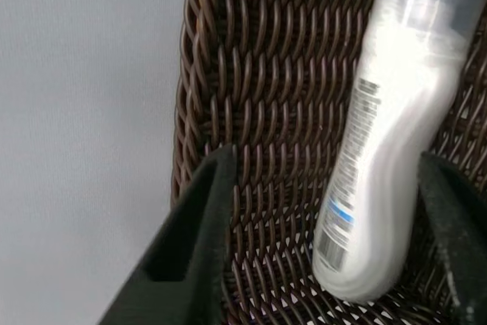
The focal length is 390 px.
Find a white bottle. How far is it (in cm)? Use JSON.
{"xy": [389, 152], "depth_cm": 15.5}
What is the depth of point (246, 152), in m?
0.171
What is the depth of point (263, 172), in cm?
18.1
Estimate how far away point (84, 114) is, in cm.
15.5
